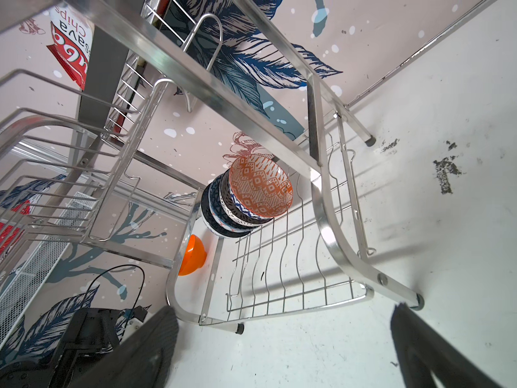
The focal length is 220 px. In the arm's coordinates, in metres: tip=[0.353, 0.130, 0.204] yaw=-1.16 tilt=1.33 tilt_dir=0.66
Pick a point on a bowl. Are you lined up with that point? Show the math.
Bowl: pixel (260, 185)
Spot straight below the gripper: (433, 363)
Error right in the image ≈ -0.164 m
Error up in the image ≈ 0.265 m
Image right, in the arm's axes = (cos(yaw), sin(yaw)) = (cos(-1.16), sin(-1.16)) = (0.399, -0.917)
Image up, in the arm's axes = (-sin(yaw), cos(yaw)) = (0.917, 0.399)
Move = error right * image right + error up * image up = -0.164 * (0.399, -0.917) + 0.265 * (0.917, 0.399) = (0.178, 0.256) m
Target = tip + move = (0.353, 0.130) + (0.178, 0.256) = (0.531, 0.386) m
Distance to move = sqrt(0.178^2 + 0.256^2) = 0.312 m
Lined up (within 0.02 m)? 0.312 >= 0.02, so no
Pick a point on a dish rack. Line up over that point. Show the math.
Dish rack: pixel (262, 294)
Spot straight below the gripper: (433, 363)
Error right in the image ≈ -0.244 m
Error up in the image ≈ 0.119 m
Image right, in the arm's axes = (cos(yaw), sin(yaw)) = (cos(-1.16), sin(-1.16)) = (0.399, -0.917)
Image up, in the arm's axes = (-sin(yaw), cos(yaw)) = (0.917, 0.399)
Move = error right * image right + error up * image up = -0.244 * (0.399, -0.917) + 0.119 * (0.917, 0.399) = (0.012, 0.271) m
Target = tip + move = (0.353, 0.130) + (0.012, 0.271) = (0.365, 0.401) m
Distance to move = sqrt(0.012^2 + 0.271^2) = 0.271 m
Already lined up (within 0.02 m)? 0.271 >= 0.02, so no
